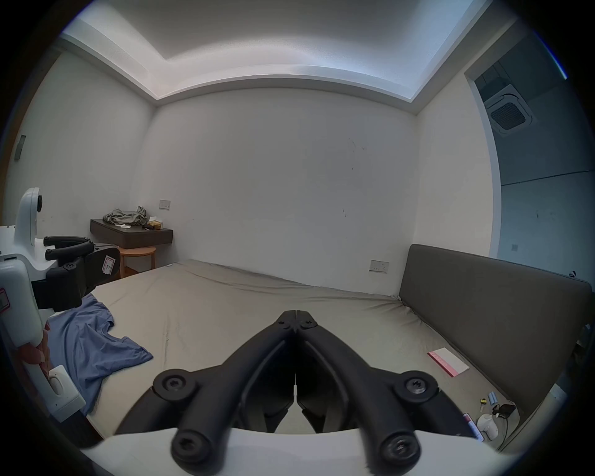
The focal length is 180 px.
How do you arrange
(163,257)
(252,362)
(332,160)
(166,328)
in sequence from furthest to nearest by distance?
(163,257) → (332,160) → (166,328) → (252,362)

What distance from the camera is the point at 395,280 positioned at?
139.7 cm

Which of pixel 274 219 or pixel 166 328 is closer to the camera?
pixel 166 328

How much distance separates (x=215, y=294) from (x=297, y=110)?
5.466 feet

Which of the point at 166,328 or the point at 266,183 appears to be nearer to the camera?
the point at 166,328

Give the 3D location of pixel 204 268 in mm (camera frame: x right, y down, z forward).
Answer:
(-789, 256, 1341)

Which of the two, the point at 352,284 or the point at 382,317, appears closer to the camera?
the point at 382,317

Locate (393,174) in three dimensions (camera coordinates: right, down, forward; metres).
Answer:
(0.849, -0.565, 1.346)

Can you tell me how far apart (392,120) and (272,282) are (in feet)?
6.184

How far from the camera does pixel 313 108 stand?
4.438ft

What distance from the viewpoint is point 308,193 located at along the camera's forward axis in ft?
4.621

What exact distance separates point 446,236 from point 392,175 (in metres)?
0.704

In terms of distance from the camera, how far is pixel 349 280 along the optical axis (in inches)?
56.16

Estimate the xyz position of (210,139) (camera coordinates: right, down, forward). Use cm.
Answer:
(-86.0, -97.5, 143.1)

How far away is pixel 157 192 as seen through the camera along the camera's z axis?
1496mm

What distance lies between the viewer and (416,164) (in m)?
1.319

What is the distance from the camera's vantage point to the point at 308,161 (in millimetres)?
1392

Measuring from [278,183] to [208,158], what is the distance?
2.522 ft

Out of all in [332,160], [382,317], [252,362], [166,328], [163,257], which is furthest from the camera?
[163,257]

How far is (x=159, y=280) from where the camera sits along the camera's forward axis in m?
0.901

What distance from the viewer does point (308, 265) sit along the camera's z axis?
56.80 inches

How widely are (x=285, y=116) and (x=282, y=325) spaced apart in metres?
1.745

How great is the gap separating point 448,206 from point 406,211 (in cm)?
44.4
